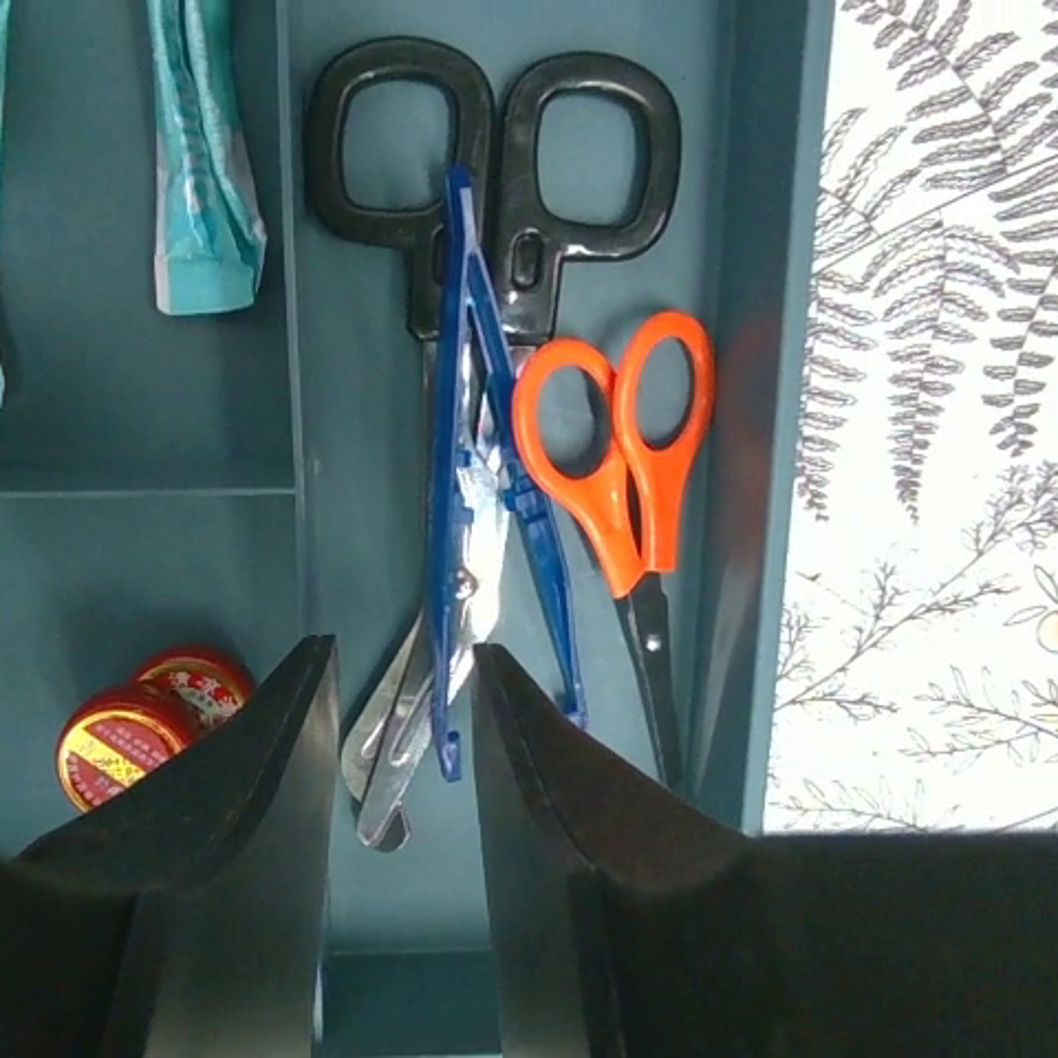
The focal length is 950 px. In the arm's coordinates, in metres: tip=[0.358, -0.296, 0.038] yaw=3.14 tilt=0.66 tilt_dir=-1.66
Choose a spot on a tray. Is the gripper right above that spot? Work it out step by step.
Tray: pixel (100, 574)
Going straight down, the gripper lands at: (399, 605)
Gap right in the picture: about -0.055 m
Gap up in the picture: about 0.006 m
Picture right, in the arm's axes = (cos(yaw), sin(yaw)) = (cos(3.14), sin(3.14)) = (-1.000, 0.002)
Picture up, in the arm's axes = (-sin(yaw), cos(yaw)) = (-0.002, -1.000)
Move = gap right * picture right + gap up * picture up = -0.055 * (-1.000, 0.002) + 0.006 * (-0.002, -1.000) = (0.055, -0.006) m
Goal = tip + move = (0.358, -0.296) + (0.055, -0.006) = (0.413, -0.302) m
Length of the move = sqrt(0.055^2 + (-0.006)^2) = 0.055 m
Lined up (within 0.02 m)? 0.055 >= 0.02, so no
